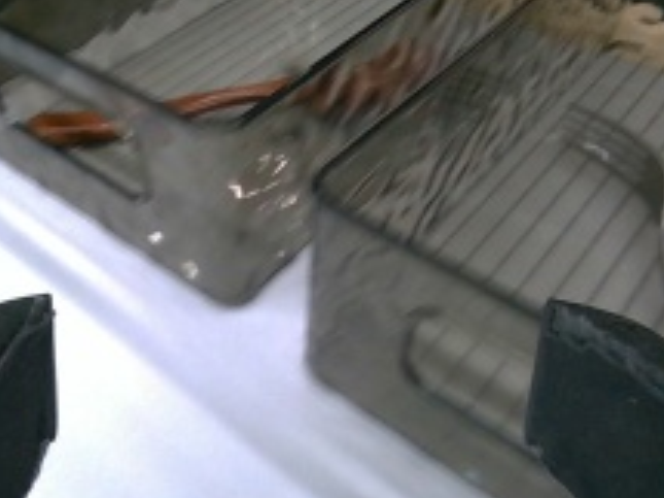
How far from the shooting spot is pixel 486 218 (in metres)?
0.265

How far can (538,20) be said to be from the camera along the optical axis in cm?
24.5

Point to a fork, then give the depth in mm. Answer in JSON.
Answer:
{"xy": [656, 180], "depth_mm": 286}

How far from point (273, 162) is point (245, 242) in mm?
29

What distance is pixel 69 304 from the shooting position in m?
0.227

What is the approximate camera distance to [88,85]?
19.1 cm

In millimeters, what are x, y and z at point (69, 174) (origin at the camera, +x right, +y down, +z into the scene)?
(-97, -28, 237)

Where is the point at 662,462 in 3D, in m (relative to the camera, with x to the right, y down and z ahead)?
(0.035, 0.023, 0.076)

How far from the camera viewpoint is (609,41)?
352 millimetres

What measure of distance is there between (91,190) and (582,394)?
19.2 cm

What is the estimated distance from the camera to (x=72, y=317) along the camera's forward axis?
223 millimetres

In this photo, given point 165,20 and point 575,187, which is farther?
point 165,20

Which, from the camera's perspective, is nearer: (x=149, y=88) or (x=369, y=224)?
(x=369, y=224)

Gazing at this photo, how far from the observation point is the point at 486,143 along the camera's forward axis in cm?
26.7

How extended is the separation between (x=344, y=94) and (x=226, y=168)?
5.0 centimetres

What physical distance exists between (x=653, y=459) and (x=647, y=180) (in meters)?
0.230

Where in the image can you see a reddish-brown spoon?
(189,106)

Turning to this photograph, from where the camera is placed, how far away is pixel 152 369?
0.693 feet

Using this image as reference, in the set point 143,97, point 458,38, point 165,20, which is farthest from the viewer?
point 165,20
